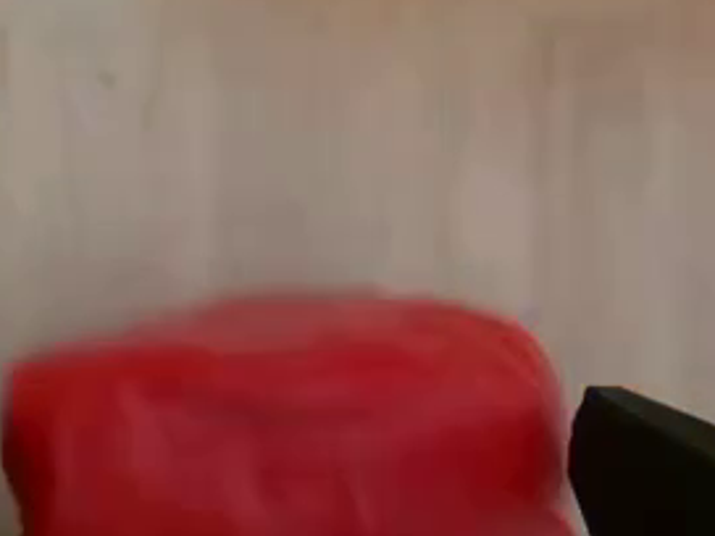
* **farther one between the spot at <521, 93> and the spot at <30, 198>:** The spot at <521, 93>
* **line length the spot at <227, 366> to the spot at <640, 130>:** 11 centimeters
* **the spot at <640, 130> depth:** 18 centimeters
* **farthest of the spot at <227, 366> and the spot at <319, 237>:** The spot at <319, 237>
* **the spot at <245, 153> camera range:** 16 centimeters
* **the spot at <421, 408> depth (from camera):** 12 centimeters
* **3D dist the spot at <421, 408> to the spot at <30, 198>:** 8 centimeters
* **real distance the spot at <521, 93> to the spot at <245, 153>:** 6 centimeters
